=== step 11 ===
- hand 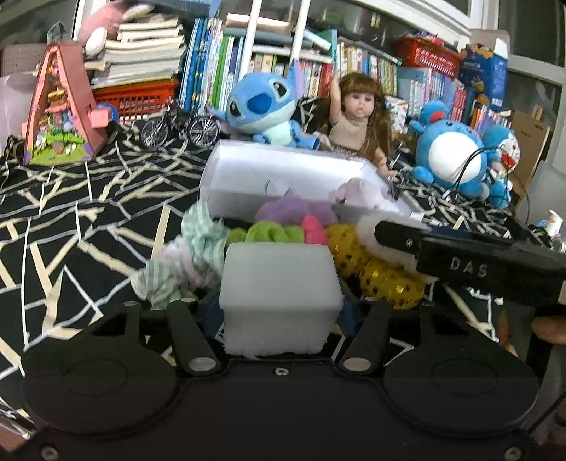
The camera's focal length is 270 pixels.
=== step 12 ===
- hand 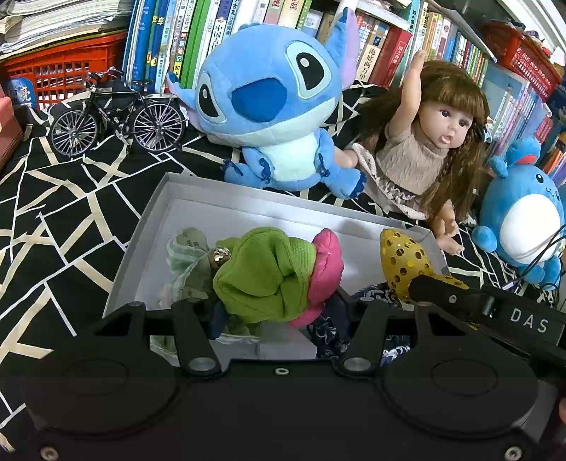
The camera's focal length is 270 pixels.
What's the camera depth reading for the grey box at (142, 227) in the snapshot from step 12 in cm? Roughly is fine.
About 18 cm.
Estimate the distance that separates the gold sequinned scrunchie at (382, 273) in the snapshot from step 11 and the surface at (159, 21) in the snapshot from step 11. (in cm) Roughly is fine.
About 66 cm.
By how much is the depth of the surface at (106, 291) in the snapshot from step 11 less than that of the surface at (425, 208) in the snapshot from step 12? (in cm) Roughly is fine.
15 cm.
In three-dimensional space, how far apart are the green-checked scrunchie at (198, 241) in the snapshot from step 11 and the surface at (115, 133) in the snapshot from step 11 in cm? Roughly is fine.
About 49 cm.
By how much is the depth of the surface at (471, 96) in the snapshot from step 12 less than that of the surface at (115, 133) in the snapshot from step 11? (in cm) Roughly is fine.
26 cm.
